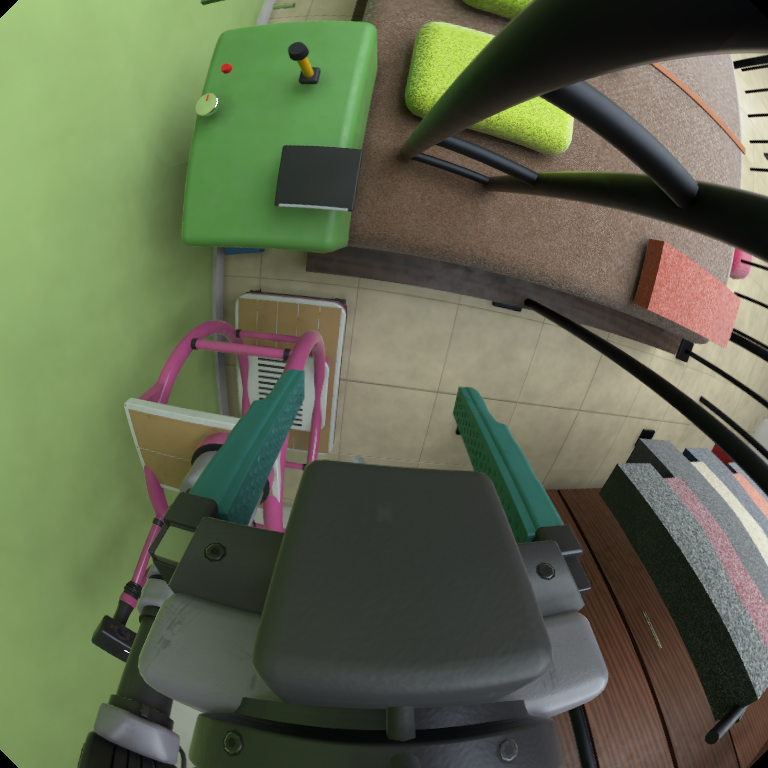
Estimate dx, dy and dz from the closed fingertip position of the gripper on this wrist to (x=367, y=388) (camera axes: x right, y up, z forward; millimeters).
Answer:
(-84, -19, 1493)

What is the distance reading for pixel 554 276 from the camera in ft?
2.90

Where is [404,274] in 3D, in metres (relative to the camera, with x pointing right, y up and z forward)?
(0.080, 0.426, 1.194)

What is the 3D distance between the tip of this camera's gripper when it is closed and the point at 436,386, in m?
1.52

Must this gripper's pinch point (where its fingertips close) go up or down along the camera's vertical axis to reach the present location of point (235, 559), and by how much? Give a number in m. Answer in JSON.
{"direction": "down", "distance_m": 0.029}

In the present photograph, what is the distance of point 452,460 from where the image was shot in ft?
6.21

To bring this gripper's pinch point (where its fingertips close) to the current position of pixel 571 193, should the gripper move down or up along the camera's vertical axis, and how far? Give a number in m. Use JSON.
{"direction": "up", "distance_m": 0.253}

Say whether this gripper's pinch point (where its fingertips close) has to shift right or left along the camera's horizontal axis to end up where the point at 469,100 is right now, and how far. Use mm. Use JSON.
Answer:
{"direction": "right", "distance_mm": 61}

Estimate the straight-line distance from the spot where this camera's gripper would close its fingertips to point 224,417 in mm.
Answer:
524

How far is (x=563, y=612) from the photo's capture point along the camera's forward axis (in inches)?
1.74

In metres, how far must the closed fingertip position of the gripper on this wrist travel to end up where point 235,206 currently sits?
0.66

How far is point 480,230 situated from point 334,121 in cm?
50.7

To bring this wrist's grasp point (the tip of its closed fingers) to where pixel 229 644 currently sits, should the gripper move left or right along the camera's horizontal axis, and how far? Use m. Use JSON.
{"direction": "left", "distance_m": 0.022}

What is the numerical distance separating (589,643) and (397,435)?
5.840ft

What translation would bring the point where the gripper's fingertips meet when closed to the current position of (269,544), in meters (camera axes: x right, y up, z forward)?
(-0.021, -0.027, -0.114)

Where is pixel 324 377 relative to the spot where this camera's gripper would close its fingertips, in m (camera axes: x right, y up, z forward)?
(-0.249, 0.032, 1.162)

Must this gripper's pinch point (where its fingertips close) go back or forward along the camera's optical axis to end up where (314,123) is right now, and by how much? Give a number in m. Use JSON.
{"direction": "forward", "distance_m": 0.336}

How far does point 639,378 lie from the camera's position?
0.59m

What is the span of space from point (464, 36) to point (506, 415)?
176.5 cm

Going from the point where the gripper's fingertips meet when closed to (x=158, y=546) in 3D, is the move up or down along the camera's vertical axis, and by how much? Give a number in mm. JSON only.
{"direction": "down", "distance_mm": 33}
